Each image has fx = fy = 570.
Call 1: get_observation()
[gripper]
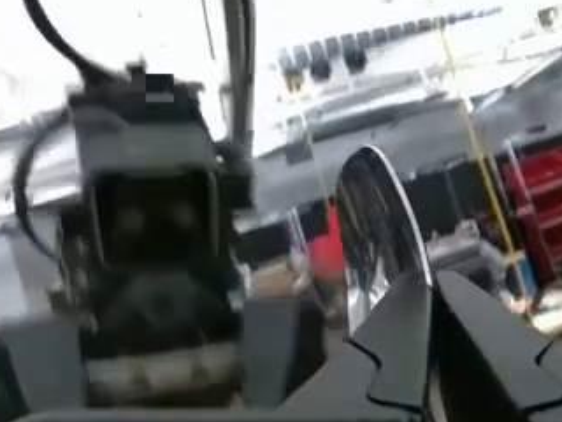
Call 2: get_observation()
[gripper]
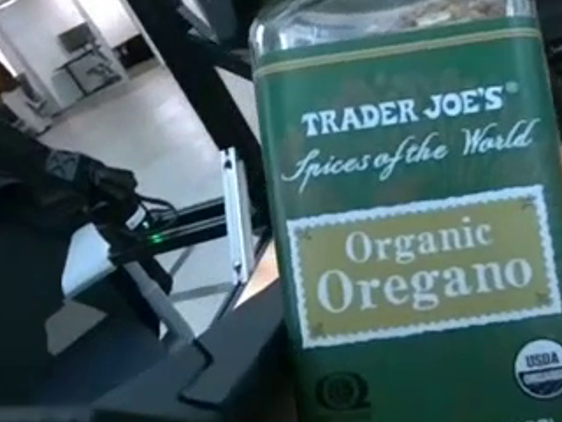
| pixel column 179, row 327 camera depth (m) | 1.34 |
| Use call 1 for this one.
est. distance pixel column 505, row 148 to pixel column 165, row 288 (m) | 5.11 |
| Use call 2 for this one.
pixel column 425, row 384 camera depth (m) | 0.07 |
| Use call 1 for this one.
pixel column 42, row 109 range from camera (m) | 4.15 |
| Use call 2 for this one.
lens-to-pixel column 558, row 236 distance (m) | 0.07 |
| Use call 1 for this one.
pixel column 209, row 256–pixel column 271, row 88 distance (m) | 4.80 |
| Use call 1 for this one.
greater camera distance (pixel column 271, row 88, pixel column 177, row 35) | pixel column 271, row 88 |
